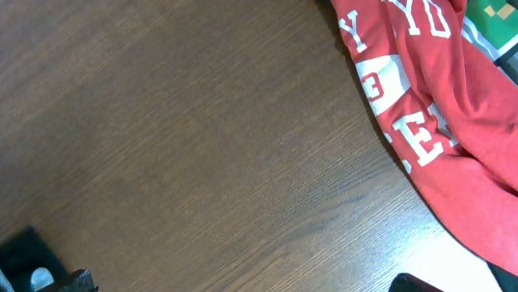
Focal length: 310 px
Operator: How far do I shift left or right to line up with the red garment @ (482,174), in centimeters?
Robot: 23.0 to the right
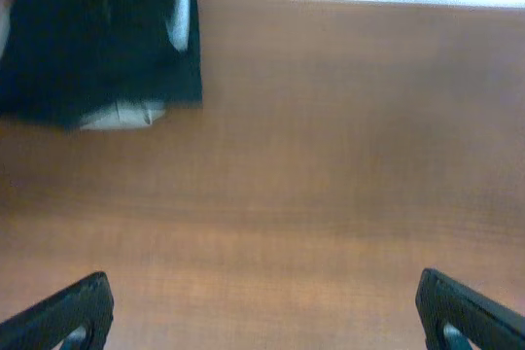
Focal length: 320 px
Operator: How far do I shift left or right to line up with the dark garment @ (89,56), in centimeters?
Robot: 23.5 to the left
